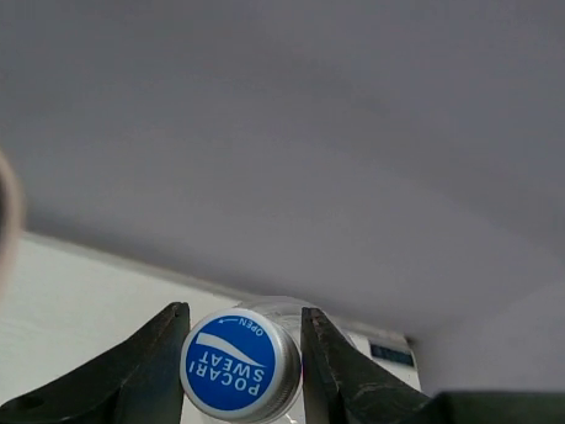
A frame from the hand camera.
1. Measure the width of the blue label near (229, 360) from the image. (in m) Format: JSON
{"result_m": 0.022}
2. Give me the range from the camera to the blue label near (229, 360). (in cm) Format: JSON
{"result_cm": 11.9}
